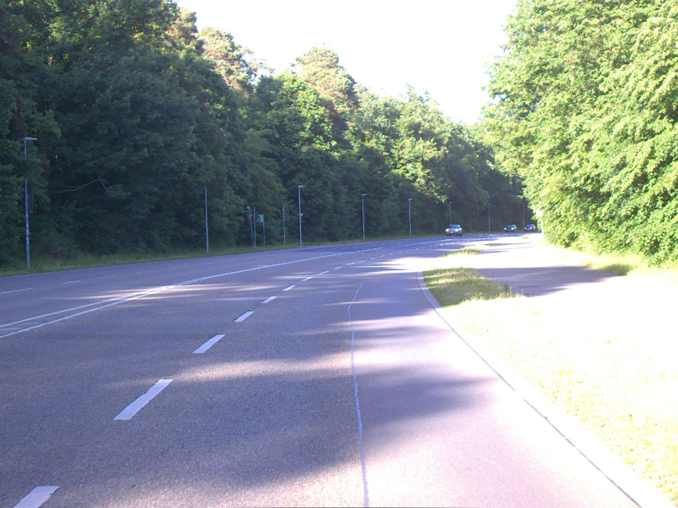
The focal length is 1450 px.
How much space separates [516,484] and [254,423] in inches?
119

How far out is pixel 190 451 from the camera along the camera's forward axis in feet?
32.2

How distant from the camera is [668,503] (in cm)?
810

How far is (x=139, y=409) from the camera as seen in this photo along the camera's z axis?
38.8 ft

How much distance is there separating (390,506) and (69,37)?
64876mm

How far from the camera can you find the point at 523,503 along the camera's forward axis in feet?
26.4

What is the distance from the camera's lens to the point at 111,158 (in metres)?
70.3

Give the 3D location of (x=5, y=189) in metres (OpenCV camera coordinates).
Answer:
(-12.62, -2.42, 54.99)

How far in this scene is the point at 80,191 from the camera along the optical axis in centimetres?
7600

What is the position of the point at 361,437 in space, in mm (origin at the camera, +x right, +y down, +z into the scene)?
(159, 1309, 10381)

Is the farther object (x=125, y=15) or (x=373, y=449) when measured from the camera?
(x=125, y=15)

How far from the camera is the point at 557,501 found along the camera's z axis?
26.5ft

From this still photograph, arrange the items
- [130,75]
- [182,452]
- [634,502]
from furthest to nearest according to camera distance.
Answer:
[130,75], [182,452], [634,502]

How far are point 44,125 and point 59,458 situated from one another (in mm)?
57290

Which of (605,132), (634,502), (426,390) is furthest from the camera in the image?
(605,132)

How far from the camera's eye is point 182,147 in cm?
7853

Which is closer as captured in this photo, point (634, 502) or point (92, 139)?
point (634, 502)

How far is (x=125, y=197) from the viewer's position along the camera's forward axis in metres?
76.1

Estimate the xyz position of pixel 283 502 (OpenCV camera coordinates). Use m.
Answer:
(-0.30, 1.36, 7.99)

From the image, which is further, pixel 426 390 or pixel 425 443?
pixel 426 390

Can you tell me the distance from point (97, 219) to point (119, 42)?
9.76 metres

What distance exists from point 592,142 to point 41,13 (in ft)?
104

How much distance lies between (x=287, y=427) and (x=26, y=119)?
5053 centimetres
